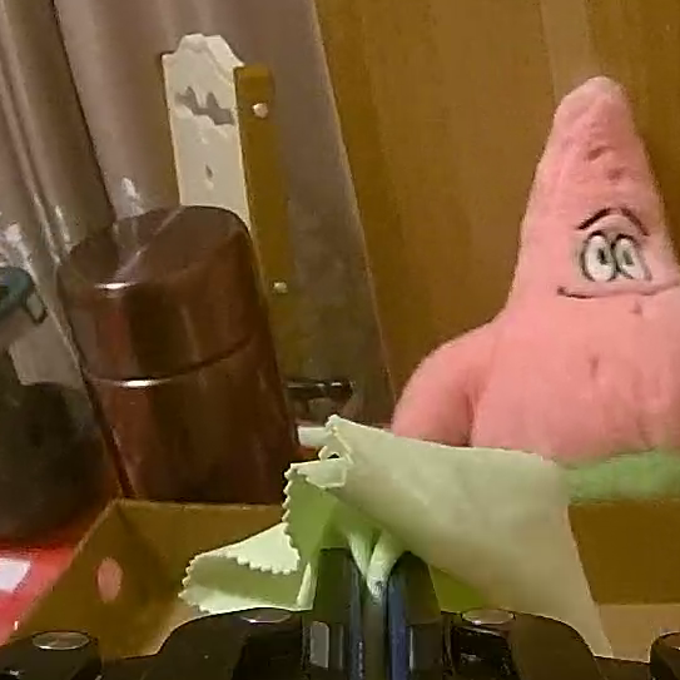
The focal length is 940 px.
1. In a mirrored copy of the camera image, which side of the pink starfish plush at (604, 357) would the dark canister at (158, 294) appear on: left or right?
right
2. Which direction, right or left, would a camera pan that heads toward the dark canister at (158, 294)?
left
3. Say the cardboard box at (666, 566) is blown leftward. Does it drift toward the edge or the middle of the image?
the middle
